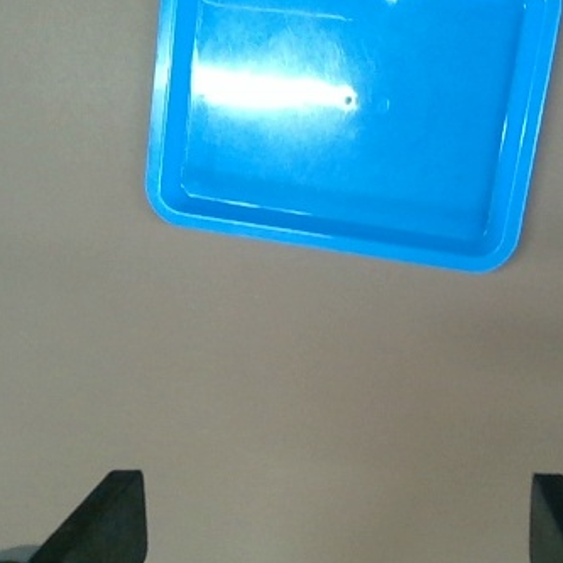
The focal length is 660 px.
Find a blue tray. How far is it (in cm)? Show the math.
Location: (349, 95)
Edges: (156, 65), (540, 120)
Apparent span = √((540 - 156)² + (120 - 65)²) = 388 px
Physical span ≈ 33.2 cm
Depth = focal length × physical span / apparent span = 660 × 33.2 / 388 = 56.5 cm
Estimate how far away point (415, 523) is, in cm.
65.7
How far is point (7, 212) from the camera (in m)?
0.619
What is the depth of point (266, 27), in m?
0.578
